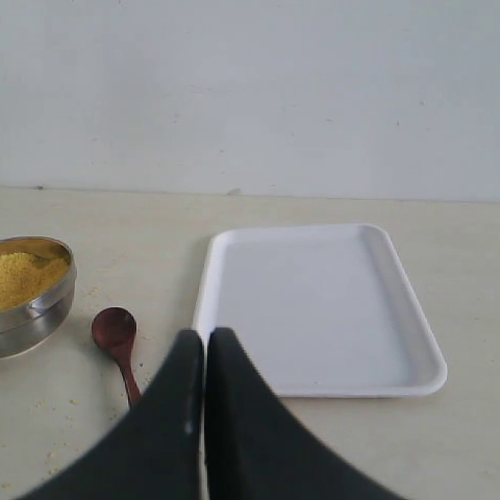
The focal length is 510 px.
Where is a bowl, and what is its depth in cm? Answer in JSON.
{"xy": [5, 333], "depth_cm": 41.8}
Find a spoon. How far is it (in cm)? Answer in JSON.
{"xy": [114, 325], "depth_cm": 46.4}
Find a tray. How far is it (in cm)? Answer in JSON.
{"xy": [318, 301], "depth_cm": 48.4}
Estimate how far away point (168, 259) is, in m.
0.58
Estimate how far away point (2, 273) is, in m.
0.50
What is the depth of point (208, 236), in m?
0.62
